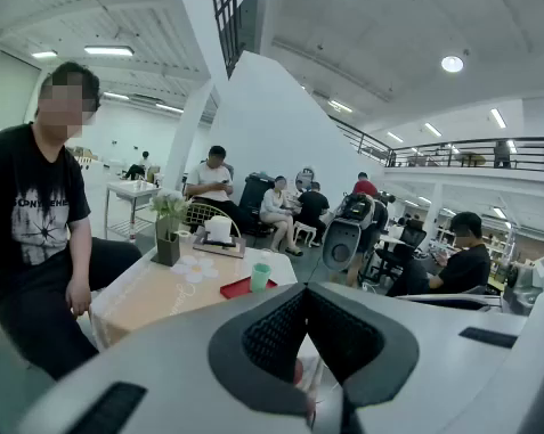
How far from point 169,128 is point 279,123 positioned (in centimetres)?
332.1

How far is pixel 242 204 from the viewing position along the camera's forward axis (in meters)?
2.96

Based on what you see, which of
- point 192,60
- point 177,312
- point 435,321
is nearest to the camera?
point 435,321

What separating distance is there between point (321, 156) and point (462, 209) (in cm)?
407.6

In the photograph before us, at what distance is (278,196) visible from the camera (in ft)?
8.95

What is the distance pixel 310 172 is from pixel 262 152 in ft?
3.69

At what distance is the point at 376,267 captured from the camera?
93.06 inches

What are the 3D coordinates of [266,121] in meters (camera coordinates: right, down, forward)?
(-0.164, -1.910, 3.169)

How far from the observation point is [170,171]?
98.81 inches

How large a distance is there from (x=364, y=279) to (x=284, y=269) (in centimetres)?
198.0

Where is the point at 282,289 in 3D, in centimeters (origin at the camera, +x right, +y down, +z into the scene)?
(0.5, 4.4, 10.0)

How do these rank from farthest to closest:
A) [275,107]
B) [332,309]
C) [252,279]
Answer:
[275,107]
[252,279]
[332,309]

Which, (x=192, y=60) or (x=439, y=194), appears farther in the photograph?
(x=439, y=194)

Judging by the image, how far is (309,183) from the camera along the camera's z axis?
143.44 inches

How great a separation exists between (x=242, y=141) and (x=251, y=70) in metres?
1.56

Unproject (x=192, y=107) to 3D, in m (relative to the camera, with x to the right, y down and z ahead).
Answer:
(-1.297, -1.646, 2.317)

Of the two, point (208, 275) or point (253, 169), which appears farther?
point (253, 169)

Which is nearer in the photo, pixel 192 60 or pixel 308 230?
pixel 192 60

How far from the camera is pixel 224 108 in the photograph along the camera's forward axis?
3.01 meters

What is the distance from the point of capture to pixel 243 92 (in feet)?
9.71

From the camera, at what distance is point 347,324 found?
70mm

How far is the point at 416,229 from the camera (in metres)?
2.23

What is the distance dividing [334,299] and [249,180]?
2936 millimetres
